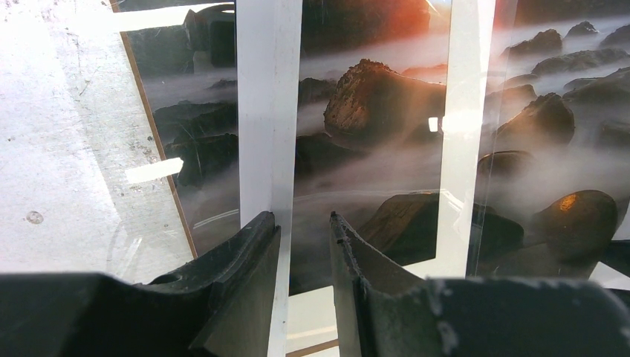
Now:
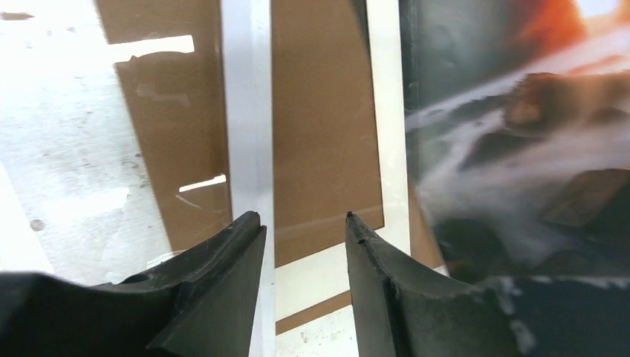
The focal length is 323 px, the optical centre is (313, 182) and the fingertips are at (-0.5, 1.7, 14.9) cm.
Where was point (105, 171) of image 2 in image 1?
[111, 157]
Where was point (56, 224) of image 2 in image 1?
[56, 217]
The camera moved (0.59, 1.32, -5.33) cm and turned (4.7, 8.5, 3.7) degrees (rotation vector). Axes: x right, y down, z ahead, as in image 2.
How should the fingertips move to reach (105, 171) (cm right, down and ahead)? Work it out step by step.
Match in image 1: (111, 157)
Lens distortion: small
With the camera's turn undone = (111, 157) rotated by (-4.7, -8.5, -3.7) degrees = (37, 198)
Disparity in x = 37 - 105 = -68 px
Pixels from centre = 37 - 313 = -276 px
Depth = (focal length * move right - pixels from centre * move ahead) / disparity = (323 * 0.59 - (-276) * (-5.33)) / (-68) = (190.57 - 1471.08) / (-68) = -1280.51 / (-68) = 18.8 cm
Right of the camera = (x - centre x) * depth / focal length = (105 - 313) * 18.8 / 323 = -12.1 cm
Down from the camera = (y - centre y) * depth / focal length = (171 - 182) * 18.8 / 323 = -0.6 cm
Offset = (right, down, depth) - fingertips = (-12.1, -0.6, 18.8) - (-0.5, 1.7, 14.9) = (-11.6, -2.3, 3.9) cm
If I closed now, would that point be between the fingertips? no
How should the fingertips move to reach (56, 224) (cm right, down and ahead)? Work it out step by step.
Match in image 1: (56, 217)
Lens distortion: small
With the camera's turn undone = (56, 217) rotated by (-4.7, -8.5, -3.7) degrees = (-34, 273)
Disparity in x = -34 - 56 = -90 px
Pixels from centre = -34 - 313 = -347 px
Depth = (focal length * move right - pixels from centre * move ahead) / disparity = (323 * 0.59 - (-347) * (-5.33)) / (-90) = (190.57 - 1849.51) / (-90) = -1658.94 / (-90) = 18.4 cm
Right of the camera ≈ -14.9 cm
Down from the camera ≈ 2.4 cm
Offset = (right, down, depth) - fingertips = (-14.9, 2.4, 18.4) - (-0.5, 1.7, 14.9) = (-14.4, 0.7, 3.5) cm
If I closed now, would that point be between the fingertips? no
